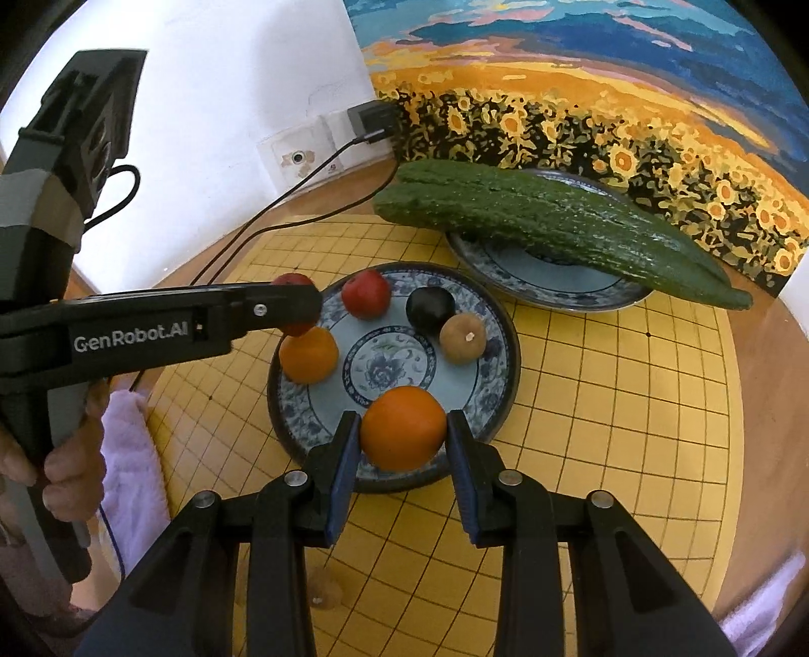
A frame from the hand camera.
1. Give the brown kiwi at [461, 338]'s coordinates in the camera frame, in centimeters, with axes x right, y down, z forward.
(2.8, 0.0, 15.5)
